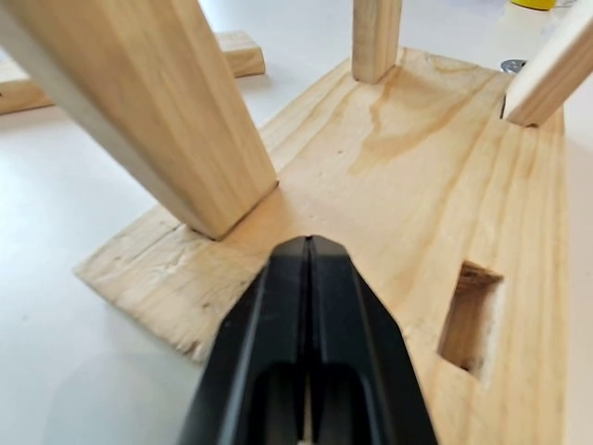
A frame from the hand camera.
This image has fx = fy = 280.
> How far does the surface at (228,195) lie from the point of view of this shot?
3.9 in
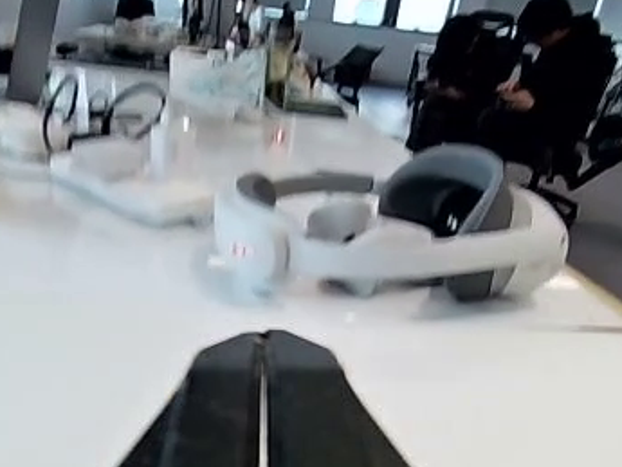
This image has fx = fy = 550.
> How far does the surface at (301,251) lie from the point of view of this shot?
16.5 in
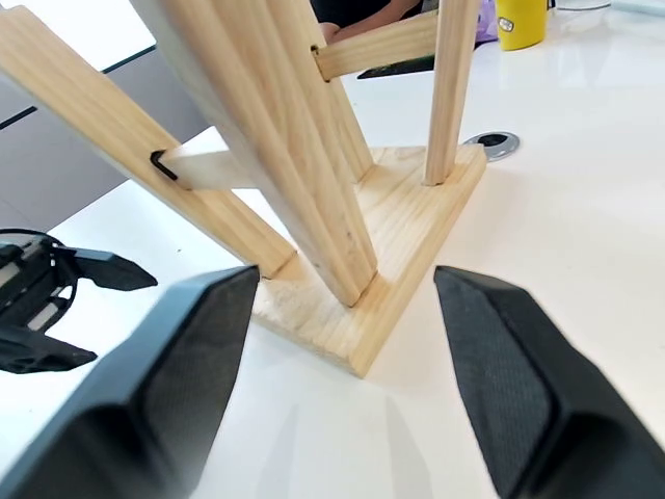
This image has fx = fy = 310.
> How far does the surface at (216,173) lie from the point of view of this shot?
6.7 in
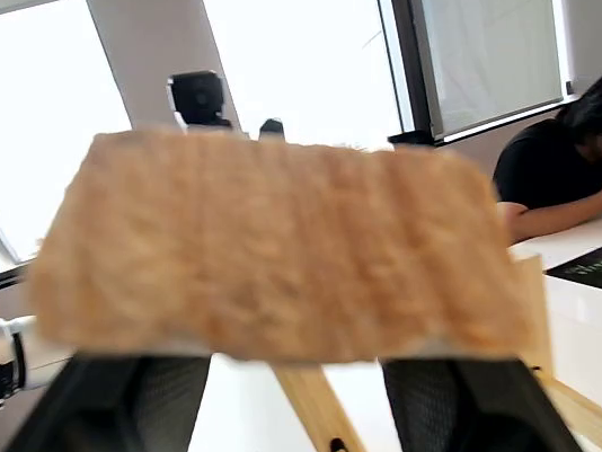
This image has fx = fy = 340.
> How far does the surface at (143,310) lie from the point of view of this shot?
2.1 in
